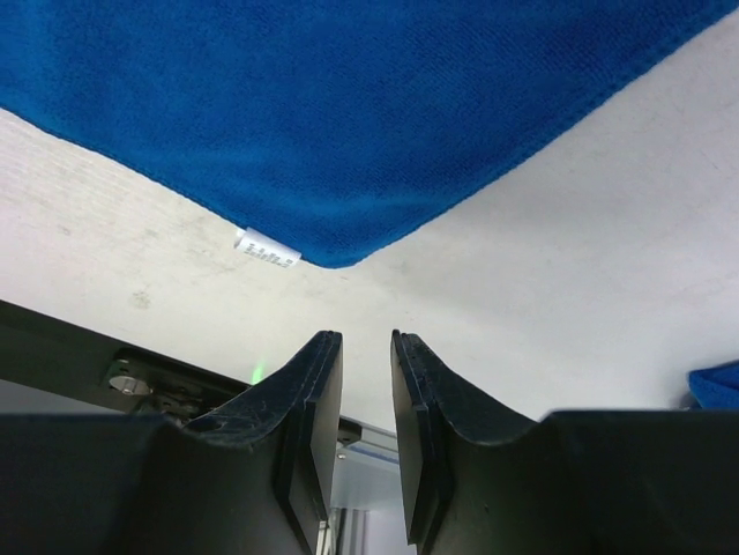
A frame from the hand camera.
<question>Depth of the surface at [329, 74] from the viewer?</question>
<answer>About 13.4 centimeters.</answer>
<question>Which is closer to the camera if you compare the surface at [333, 201] and the surface at [125, 297]?</question>
<answer>The surface at [333, 201].</answer>
<question>please estimate depth for the surface at [554, 311]</question>
<answer>About 22.6 centimeters.</answer>
<question>Tell me: the surface at [405, 310] or the surface at [72, 29], which is nearer the camera?</question>
<answer>The surface at [72, 29].</answer>
<question>How far does the camera sit from the surface at [102, 68]?</question>
<answer>About 13.7 centimeters.</answer>
